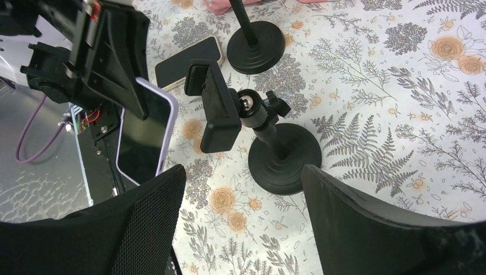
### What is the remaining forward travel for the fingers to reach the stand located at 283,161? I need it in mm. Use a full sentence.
The approach depth from the fingertips to the stand located at 283,161 is about 129 mm.

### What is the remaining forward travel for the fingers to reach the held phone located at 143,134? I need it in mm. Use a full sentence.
The approach depth from the fingertips to the held phone located at 143,134 is about 130 mm.

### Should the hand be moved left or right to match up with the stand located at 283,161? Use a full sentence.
With the gripper as reference, the stand located at 283,161 sits to the right.

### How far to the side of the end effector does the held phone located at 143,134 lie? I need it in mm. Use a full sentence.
Relative to the jaws, the side-to-side position of the held phone located at 143,134 is 131 mm to the left.

